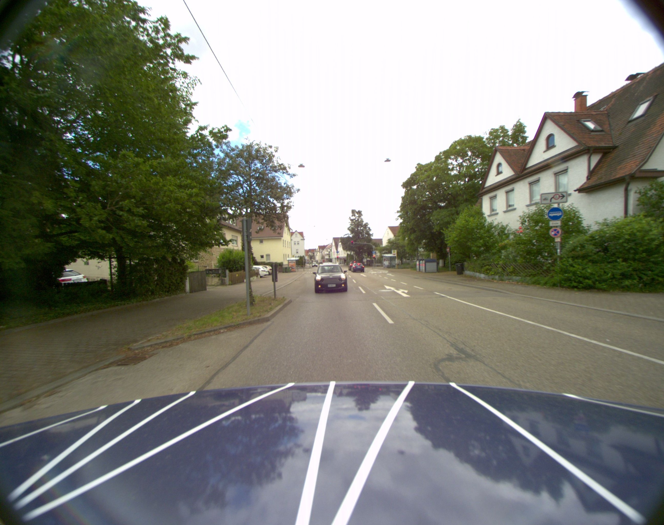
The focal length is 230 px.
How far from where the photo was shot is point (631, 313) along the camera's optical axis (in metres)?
6.87

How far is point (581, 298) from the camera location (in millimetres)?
9091

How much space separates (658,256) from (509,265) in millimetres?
5437

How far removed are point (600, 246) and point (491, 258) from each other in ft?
20.3

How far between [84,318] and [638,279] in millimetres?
19133

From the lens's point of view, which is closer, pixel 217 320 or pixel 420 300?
pixel 217 320

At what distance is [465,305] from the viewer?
8.85 metres

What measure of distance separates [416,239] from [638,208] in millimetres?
21045

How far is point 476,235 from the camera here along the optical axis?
16456 mm

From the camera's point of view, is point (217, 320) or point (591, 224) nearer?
point (217, 320)

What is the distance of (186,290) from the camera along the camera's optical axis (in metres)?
12.3

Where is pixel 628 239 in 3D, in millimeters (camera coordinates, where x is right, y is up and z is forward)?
(10904, 944, 8616)

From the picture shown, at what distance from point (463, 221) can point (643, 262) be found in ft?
28.2

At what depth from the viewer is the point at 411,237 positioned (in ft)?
111

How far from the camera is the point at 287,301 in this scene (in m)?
9.73

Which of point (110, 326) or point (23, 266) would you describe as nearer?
point (23, 266)

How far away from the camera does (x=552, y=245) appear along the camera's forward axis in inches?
441

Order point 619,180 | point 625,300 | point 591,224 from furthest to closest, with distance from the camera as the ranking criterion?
point 591,224, point 619,180, point 625,300

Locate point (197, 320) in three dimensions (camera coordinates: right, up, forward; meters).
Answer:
(-4.22, -1.71, 7.24)

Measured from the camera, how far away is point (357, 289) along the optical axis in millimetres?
14408

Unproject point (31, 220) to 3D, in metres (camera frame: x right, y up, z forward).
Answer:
(-6.94, 1.03, 5.35)

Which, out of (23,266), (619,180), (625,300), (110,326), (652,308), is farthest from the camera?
(619,180)

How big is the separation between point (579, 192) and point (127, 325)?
66.6ft
